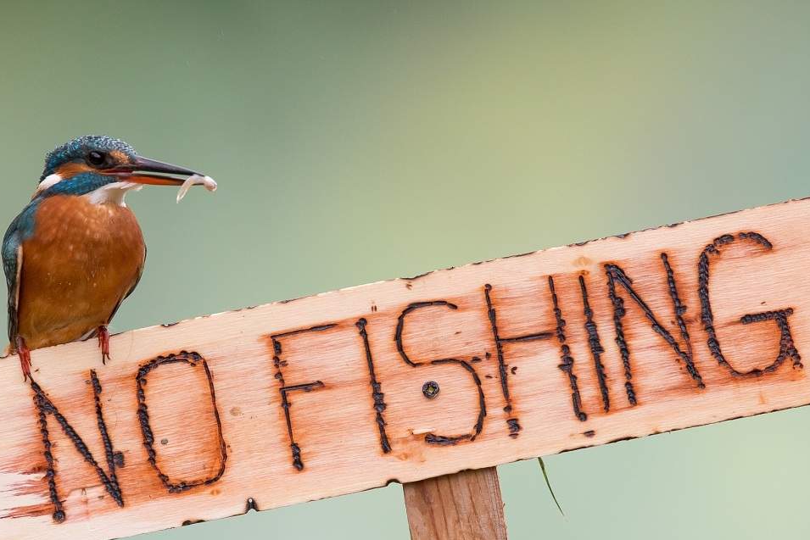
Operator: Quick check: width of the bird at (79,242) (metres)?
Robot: Roughly 0.061 m.
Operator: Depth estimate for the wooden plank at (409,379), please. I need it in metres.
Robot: It's about 0.634 m away.
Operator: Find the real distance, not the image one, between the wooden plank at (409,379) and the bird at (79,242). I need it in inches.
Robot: Straight line: 7.7 in.
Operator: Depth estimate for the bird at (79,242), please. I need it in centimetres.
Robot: Maybe 75.5 cm.
